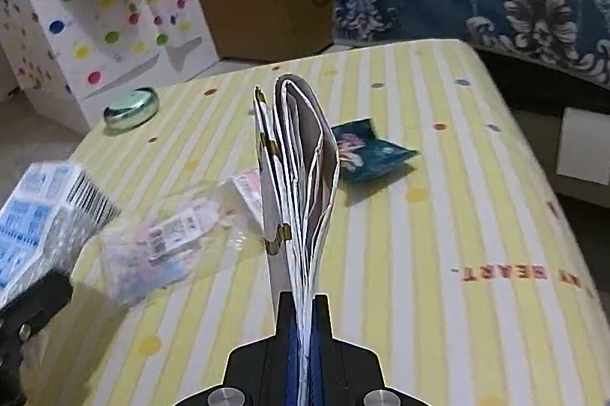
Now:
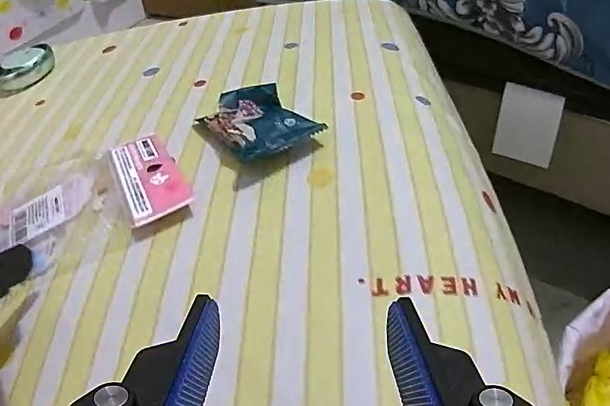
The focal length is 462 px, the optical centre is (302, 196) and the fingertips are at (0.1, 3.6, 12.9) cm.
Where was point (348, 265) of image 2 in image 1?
[444, 261]
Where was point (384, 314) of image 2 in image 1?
[474, 295]
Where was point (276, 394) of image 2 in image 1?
[394, 362]
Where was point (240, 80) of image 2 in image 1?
[338, 116]
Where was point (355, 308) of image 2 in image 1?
[452, 293]
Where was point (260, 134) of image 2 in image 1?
[365, 160]
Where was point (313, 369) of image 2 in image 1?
[422, 343]
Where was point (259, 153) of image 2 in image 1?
[365, 176]
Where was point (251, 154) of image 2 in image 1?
[358, 177]
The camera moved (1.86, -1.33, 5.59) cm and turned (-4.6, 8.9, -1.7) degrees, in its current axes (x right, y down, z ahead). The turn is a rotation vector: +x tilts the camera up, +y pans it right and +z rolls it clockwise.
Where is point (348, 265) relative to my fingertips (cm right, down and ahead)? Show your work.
Same point in image 1: (444, 261)
Lens distortion: too large to triangulate
Estimated depth: about 20.5 cm
Right of the camera = (x - centre x) * depth / focal length = (348 - 302) * 20.5 / 462 = 2.0 cm
Down from the camera = (y - centre y) * depth / focal length = (265 - 196) * 20.5 / 462 = 3.1 cm
From the fingertips = (right, down, depth) - fingertips = (2.0, 3.1, 20.5) - (0.1, 3.6, 12.9) = (1.9, -0.5, 7.6) cm
Between the fingers? no
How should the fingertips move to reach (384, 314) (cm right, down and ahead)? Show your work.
Same point in image 1: (474, 295)
Lens distortion: too large to triangulate
Estimated depth: about 18.5 cm
Right of the camera: about 3.4 cm
Down from the camera: about 4.9 cm
From the fingertips = (right, down, depth) - fingertips = (3.4, 4.9, 18.5) - (0.1, 3.6, 12.9) = (3.3, 1.3, 5.6) cm
Between the fingers? no
